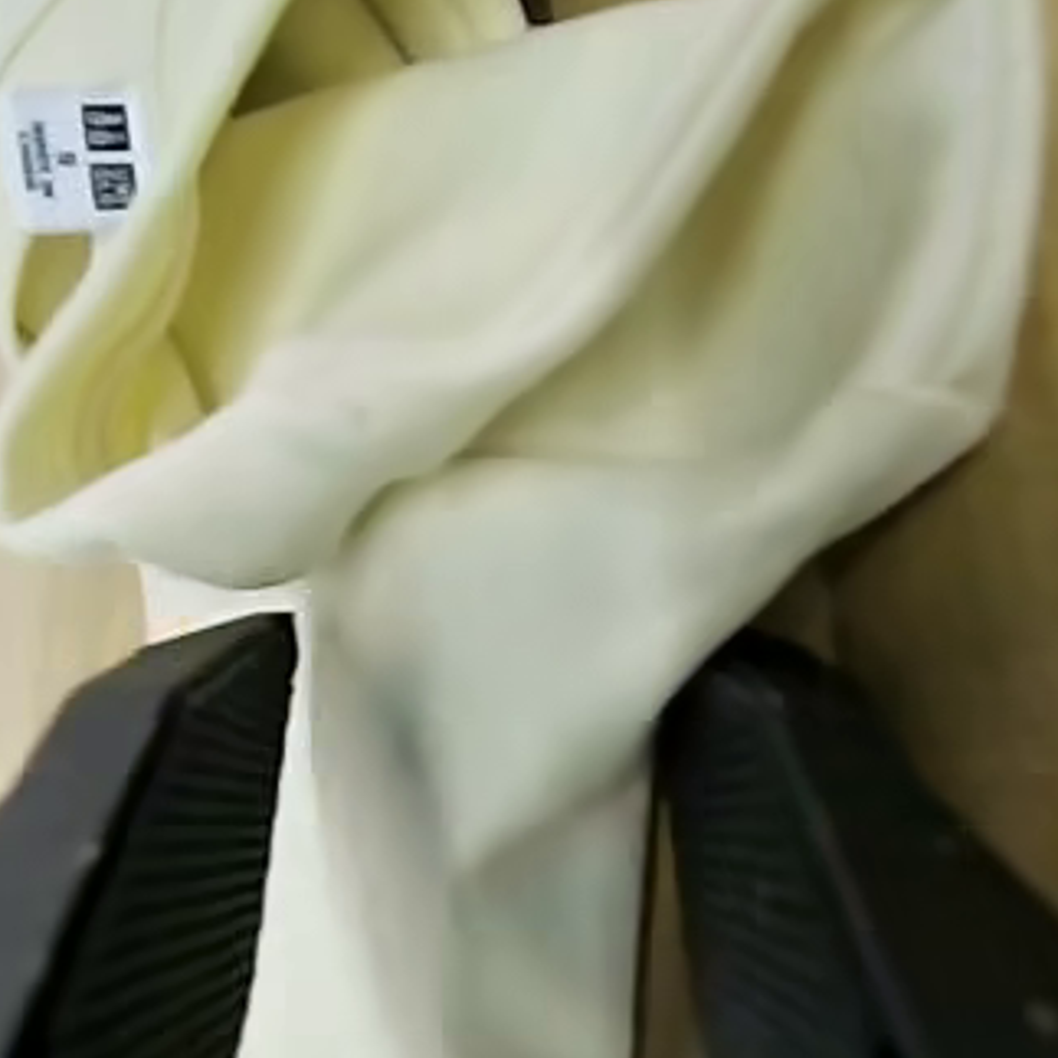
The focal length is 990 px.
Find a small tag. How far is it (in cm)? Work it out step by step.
Pixel: (67, 139)
Edge pixels: (72, 90), (72, 230)
Size in the image = 230 - 90 = 140 px
Actual size ≈ 1.8 cm
Distance from the camera = focal length · actual size / size in the image = 990 · 1.8 / 140 = 12.7 cm
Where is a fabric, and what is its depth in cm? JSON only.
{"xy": [781, 244], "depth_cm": 8.1}
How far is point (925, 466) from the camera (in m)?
0.078
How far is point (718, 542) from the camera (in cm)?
7.9
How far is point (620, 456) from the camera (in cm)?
8.4
